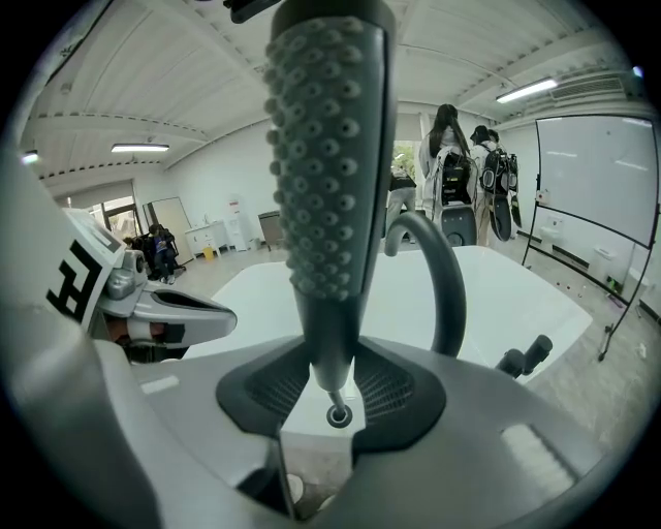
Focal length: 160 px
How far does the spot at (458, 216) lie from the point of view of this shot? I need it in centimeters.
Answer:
94.5
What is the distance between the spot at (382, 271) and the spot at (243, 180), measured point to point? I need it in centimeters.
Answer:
346.9
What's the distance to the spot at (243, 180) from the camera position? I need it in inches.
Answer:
111.4
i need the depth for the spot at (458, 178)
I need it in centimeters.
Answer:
83.9
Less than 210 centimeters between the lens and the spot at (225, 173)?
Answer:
No
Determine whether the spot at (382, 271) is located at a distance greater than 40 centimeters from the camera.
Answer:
Yes
